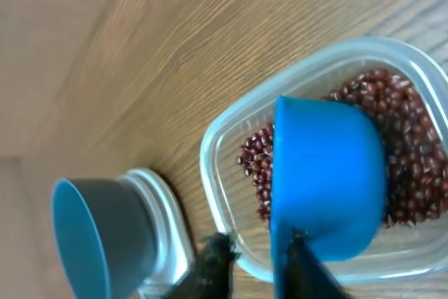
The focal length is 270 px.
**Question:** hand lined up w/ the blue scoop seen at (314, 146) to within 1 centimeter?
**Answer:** no

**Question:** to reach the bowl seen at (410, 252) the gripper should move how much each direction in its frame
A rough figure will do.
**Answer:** 7 centimeters right, then 3 centimeters down, then 2 centimeters forward

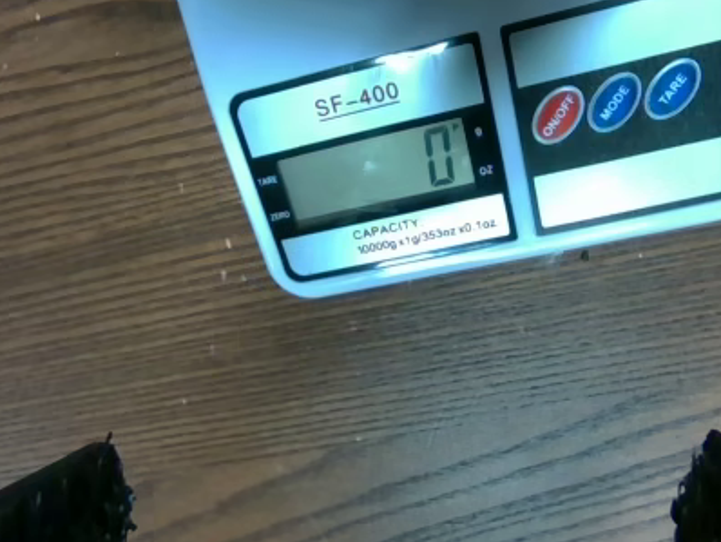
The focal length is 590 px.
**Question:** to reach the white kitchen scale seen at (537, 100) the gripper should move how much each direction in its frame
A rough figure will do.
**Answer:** 3 centimeters right, then 5 centimeters up, then 8 centimeters forward

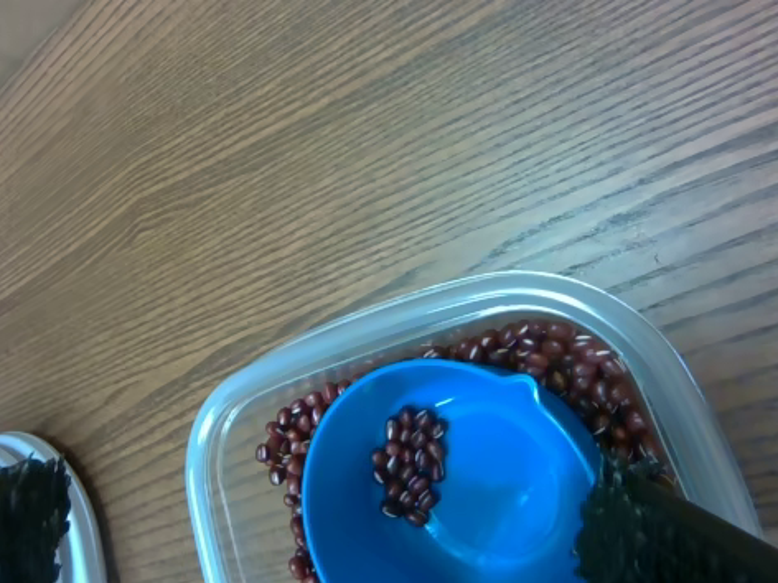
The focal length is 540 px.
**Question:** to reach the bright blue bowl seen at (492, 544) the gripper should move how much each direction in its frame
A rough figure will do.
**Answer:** 5 centimeters right, then 8 centimeters down, then 5 centimeters forward

